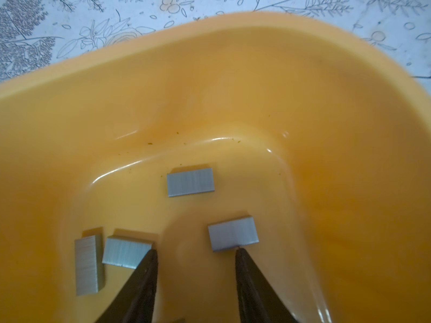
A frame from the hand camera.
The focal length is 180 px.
Camera distance of the shallow yellow plastic tray at (52,111) in meters?
0.064
The shallow yellow plastic tray at (52,111) — how much sideways and how much up or down to line up in meters?
left: 0.050, then up: 0.072
